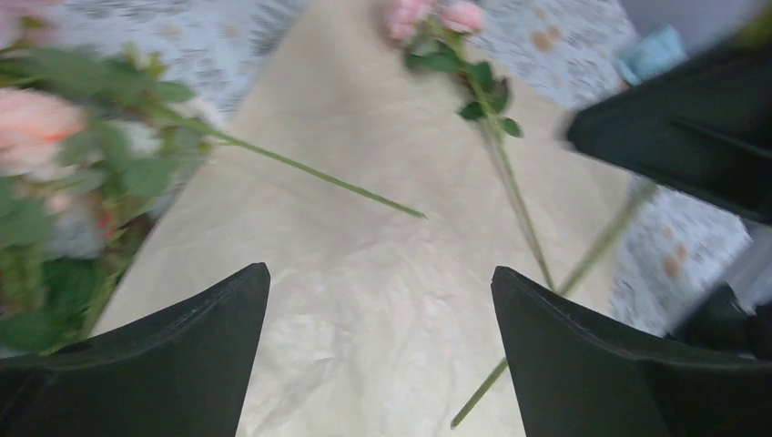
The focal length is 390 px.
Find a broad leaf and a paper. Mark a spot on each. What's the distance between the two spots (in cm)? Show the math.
Broad leaf: pixel (146, 179), depth ~ 31.9 cm
Paper: pixel (379, 350), depth ~ 40.0 cm
Gap across the image ~ 25.2 cm
Depth gap = 40.0 - 31.9 = 8.1 cm
Distance = sqrt(gap across the image**2 + depth gap**2) = sqrt(25.2**2 + 8.1**2) = 26.5 cm
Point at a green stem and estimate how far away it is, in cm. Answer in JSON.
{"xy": [191, 123], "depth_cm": 34.1}
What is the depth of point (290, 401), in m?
0.362
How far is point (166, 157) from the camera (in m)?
0.332
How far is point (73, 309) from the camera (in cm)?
29.9
